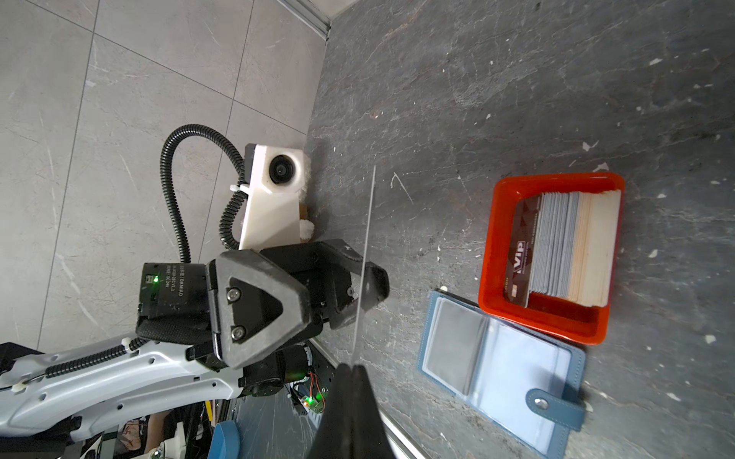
the spot at pixel [547, 260] distance from viewpoint = 22.6cm
d(the spot at pixel [387, 406], the spot at pixel [478, 109]) = 41.4cm
which farther the spot at pixel [478, 109] or the spot at pixel [498, 303] = the spot at pixel [478, 109]
the spot at pixel [276, 122] camera range = 72.4cm
the spot at pixel [387, 406] depth value = 38.2cm
the spot at pixel [433, 157] or the spot at pixel [380, 99] nearer camera = the spot at pixel [433, 157]
